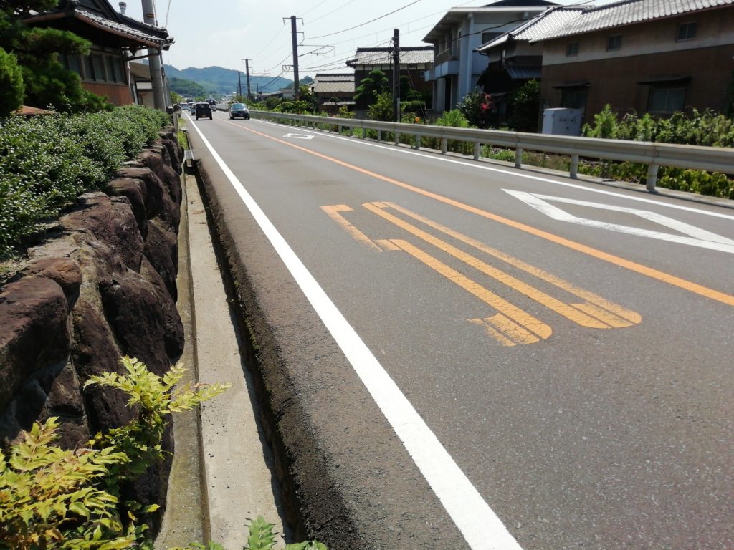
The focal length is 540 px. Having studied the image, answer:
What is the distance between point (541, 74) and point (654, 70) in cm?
950

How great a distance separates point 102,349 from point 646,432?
2742 millimetres

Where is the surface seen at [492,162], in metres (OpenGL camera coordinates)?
(3.28, 2.96, -14.18)

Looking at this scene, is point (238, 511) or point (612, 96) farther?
point (612, 96)

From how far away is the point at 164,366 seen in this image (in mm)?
3621

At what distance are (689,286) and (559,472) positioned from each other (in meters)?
2.98

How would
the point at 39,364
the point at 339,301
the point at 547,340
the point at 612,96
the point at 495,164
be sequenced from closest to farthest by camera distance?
the point at 39,364 → the point at 547,340 → the point at 339,301 → the point at 495,164 → the point at 612,96

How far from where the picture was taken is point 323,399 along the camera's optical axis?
3152 mm

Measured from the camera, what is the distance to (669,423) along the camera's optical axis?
9.20 ft

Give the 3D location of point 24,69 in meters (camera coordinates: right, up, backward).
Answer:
(-4.37, 2.63, -6.91)

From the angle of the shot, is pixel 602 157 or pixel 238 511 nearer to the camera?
pixel 238 511

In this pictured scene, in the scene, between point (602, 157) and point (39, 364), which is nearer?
point (39, 364)

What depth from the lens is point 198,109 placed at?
5706 cm

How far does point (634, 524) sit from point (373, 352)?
1887 mm

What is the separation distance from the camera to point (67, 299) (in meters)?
2.50

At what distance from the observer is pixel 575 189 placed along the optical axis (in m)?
9.72

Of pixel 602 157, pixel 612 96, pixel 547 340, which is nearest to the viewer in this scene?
pixel 547 340

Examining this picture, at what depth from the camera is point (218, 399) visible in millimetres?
3869

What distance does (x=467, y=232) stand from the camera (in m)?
6.64

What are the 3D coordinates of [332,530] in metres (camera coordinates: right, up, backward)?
(-0.14, -1.08, -2.29)

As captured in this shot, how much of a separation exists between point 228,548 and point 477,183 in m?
8.88

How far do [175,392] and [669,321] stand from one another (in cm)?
343

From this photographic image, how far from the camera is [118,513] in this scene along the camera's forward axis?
86.7 inches
